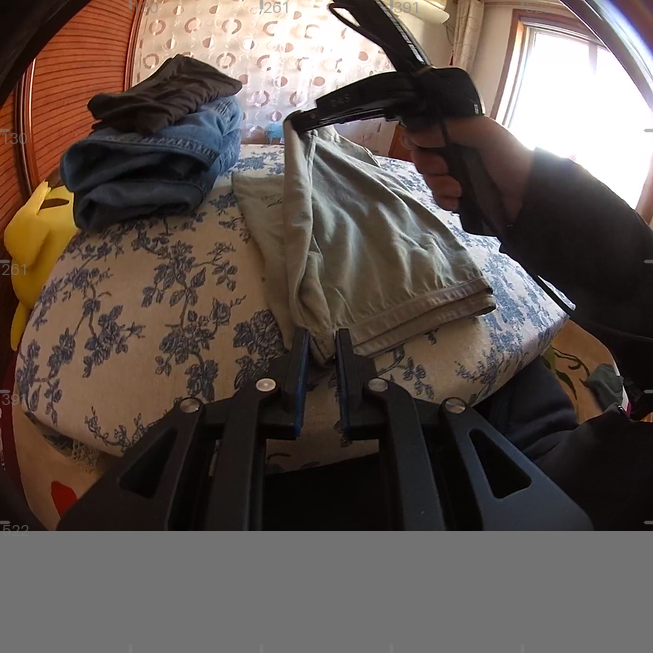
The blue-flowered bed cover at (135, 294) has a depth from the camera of 13.6cm.
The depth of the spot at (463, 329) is 17.2cm.
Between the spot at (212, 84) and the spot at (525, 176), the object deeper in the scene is the spot at (212, 84).
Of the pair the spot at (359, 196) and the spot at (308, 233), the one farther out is the spot at (359, 196).
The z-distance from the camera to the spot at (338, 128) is 189.4cm.
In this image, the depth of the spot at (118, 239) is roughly 16.8cm.
